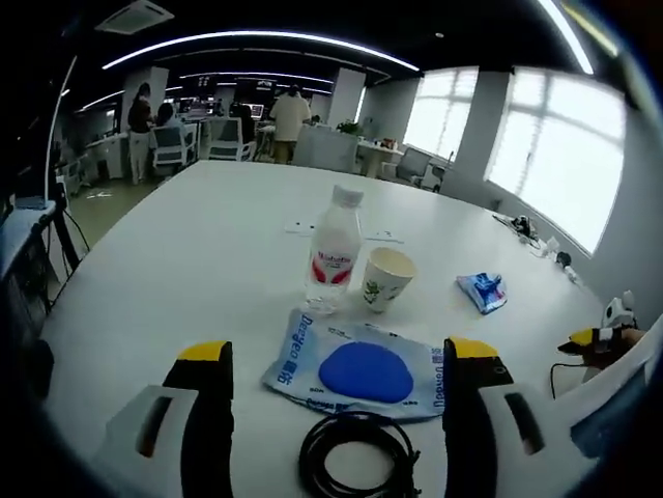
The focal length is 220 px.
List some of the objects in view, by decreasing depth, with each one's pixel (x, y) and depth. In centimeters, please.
1. green potted plant: [350, 128]; 336.7 cm
2. office chair: [411, 169]; 290.7 cm
3. office chair: [226, 133]; 204.7 cm
4. office chair: [172, 151]; 186.7 cm
5. office chair: [317, 147]; 152.7 cm
6. blue wet wipes pack: [487, 291]; 39.5 cm
7. paper cup: [388, 272]; 27.1 cm
8. clear plastic water bottle: [337, 241]; 23.0 cm
9. blue wet wipes pack: [329, 365]; 21.6 cm

